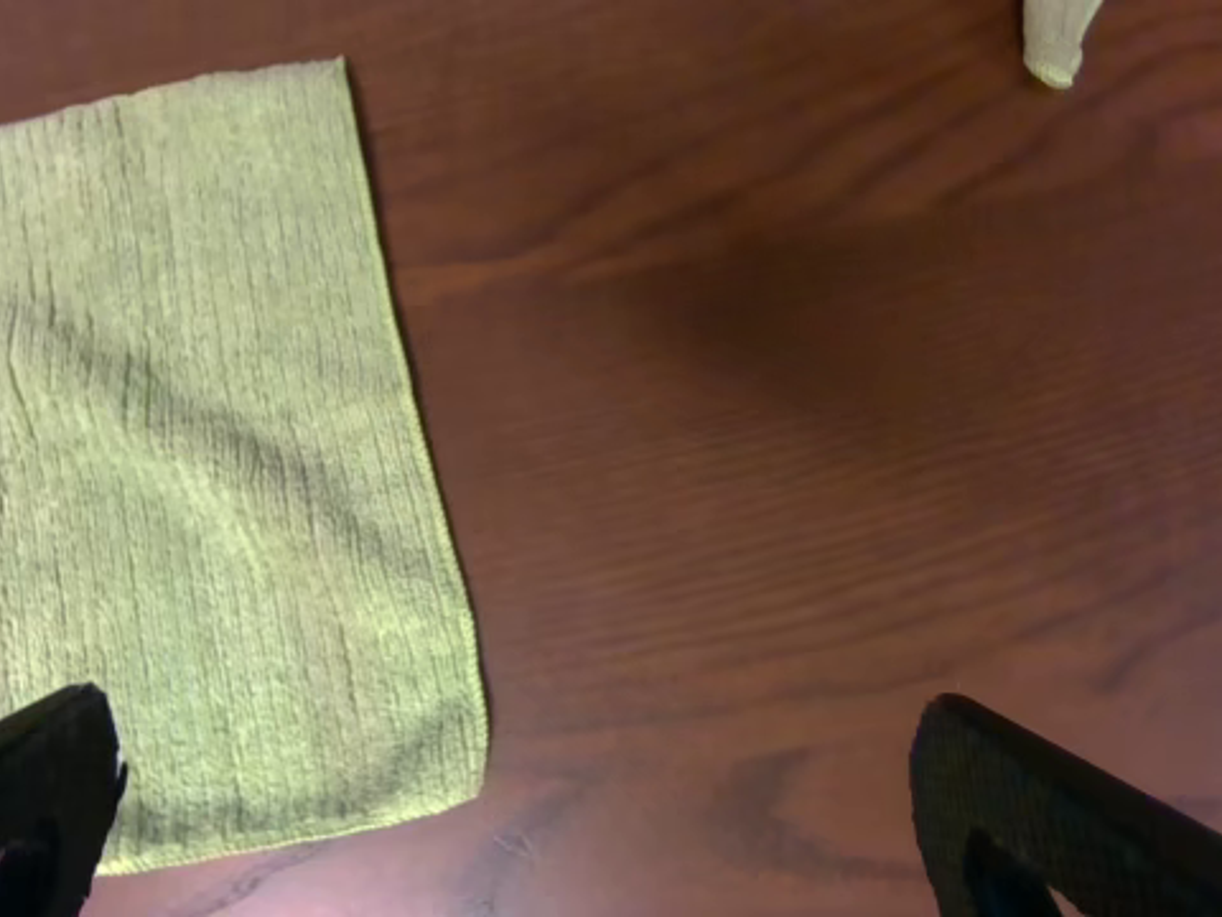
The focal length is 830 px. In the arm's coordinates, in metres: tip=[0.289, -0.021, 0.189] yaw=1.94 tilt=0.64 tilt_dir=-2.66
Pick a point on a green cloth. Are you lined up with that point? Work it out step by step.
Green cloth: pixel (64, 459)
Going straight down, the gripper lands at: (557, 671)
Offset right in the picture ~ -0.188 m
Offset up in the picture ~ 0.076 m
Picture right, in the arm's axes = (cos(yaw), sin(yaw)) = (cos(1.94), sin(1.94)) = (-0.361, 0.933)
Picture up, in the arm's axes = (-sin(yaw), cos(yaw)) = (-0.933, -0.361)
Move = offset right * picture right + offset up * picture up = -0.188 * (-0.361, 0.933) + 0.076 * (-0.933, -0.361) = (-0.003, -0.203) m
Goal = tip + move = (0.289, -0.021) + (-0.003, -0.203) = (0.286, -0.224) m
Distance to move = sqrt((-0.003)**2 + (-0.203)**2) = 0.203 m
Lined up (within 0.02 m)? 0.203 >= 0.02, so no
